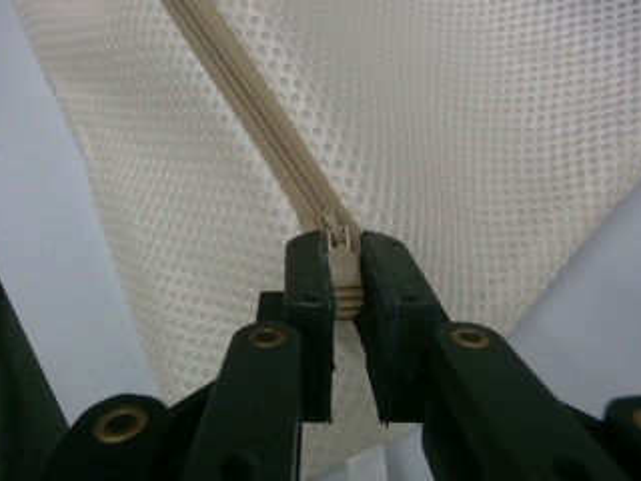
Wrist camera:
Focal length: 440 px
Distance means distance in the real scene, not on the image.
Straight-line distance, the point at (369, 151) to the point at (5, 385): 18.9 cm.
The camera is separated from the point at (369, 151) by 13.6 cm.
The point at (527, 243) is at a depth of 14.9 cm.
The distance from the camera to the point at (5, 385) is 18.8 cm.
Between the point at (275, 31) and the point at (229, 405), the one more in the foreground is the point at (229, 405).
